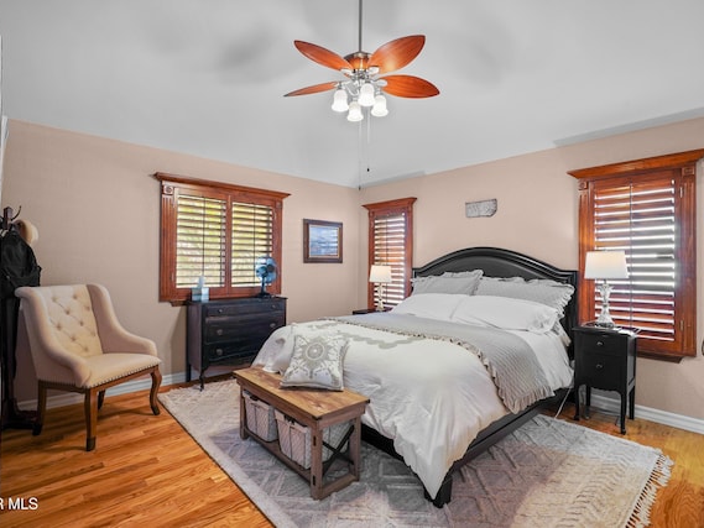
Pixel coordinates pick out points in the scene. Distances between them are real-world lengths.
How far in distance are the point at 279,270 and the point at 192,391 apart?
1789 millimetres

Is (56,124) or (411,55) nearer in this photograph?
(411,55)

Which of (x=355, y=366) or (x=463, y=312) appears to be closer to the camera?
(x=355, y=366)

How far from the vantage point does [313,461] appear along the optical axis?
208 centimetres

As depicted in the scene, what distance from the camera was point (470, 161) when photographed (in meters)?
4.46

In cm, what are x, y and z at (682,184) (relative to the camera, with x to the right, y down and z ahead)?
(264, -63, 306)

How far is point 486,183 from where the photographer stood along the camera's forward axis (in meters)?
4.35

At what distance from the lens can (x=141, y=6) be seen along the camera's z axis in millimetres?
2598

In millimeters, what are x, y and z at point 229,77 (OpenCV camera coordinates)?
(-1091, -1662, 3352)

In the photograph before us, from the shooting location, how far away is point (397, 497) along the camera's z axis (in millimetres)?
2105

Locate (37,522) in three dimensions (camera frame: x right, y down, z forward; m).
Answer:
(-1.60, 1.31, 1.90)

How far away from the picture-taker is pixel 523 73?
312 cm

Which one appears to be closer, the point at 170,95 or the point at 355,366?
the point at 355,366

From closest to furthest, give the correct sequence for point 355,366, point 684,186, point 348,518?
1. point 348,518
2. point 355,366
3. point 684,186

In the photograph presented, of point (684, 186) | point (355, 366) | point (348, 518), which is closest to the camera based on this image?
point (348, 518)

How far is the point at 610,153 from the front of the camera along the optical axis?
3460 millimetres

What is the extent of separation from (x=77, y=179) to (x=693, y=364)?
219 inches

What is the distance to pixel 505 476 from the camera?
2326 millimetres

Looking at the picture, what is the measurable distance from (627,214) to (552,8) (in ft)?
6.10

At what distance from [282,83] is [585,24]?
7.92ft

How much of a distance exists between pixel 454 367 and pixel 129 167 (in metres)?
3.62

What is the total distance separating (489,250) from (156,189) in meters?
3.66

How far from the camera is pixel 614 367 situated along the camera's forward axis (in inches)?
119
